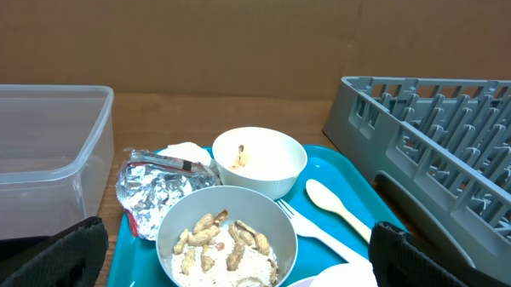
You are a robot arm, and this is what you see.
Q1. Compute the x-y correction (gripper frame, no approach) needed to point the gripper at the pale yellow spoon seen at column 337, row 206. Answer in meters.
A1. It's 0.118 m right and 0.149 m down.

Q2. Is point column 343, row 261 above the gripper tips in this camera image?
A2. No.

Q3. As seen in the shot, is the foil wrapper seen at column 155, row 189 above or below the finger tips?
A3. The foil wrapper seen at column 155, row 189 appears above the finger tips in the shot.

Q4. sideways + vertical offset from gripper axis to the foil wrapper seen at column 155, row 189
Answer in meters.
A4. It's 0.087 m left and 0.107 m down in the gripper's frame.

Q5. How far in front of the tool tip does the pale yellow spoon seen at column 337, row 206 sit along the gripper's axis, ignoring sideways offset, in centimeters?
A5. Around 18.7 cm forward.

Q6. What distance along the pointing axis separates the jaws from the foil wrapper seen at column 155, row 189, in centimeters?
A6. Looks like 16.4 cm.

